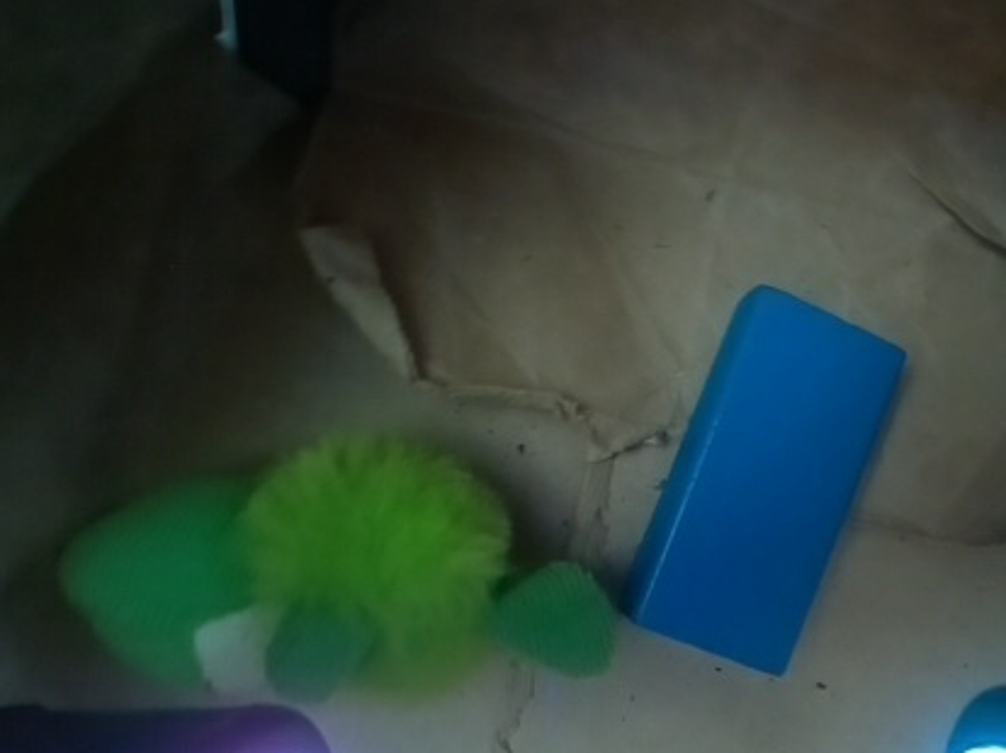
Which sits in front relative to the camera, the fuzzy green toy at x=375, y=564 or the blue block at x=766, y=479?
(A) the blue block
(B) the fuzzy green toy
(B) the fuzzy green toy
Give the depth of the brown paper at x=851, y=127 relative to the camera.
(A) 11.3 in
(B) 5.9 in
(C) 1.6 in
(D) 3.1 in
(B) 5.9 in
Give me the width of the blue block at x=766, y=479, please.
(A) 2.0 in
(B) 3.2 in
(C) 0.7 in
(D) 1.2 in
(D) 1.2 in
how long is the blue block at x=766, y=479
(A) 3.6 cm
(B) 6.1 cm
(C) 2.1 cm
(B) 6.1 cm
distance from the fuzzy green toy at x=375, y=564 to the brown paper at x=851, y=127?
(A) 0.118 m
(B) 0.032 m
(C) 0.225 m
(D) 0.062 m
(A) 0.118 m
